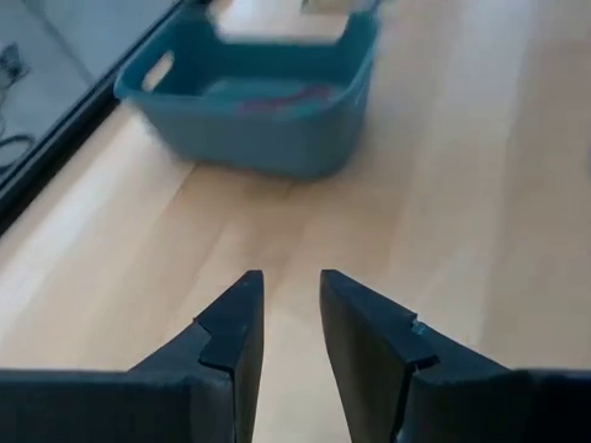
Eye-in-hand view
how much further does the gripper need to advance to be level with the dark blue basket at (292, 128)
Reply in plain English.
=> Along the tool axis, the dark blue basket at (292, 128) sits beyond the tool tip by 11.4 cm.
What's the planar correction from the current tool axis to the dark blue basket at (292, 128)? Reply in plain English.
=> To center the dark blue basket at (292, 128) on the tool axis, the gripper moves 0.8 cm right and 3.2 cm up.
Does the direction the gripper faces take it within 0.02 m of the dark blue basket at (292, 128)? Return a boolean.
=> false
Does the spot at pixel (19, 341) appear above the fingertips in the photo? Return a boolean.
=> False.
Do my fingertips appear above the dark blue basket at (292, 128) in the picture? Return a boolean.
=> False.
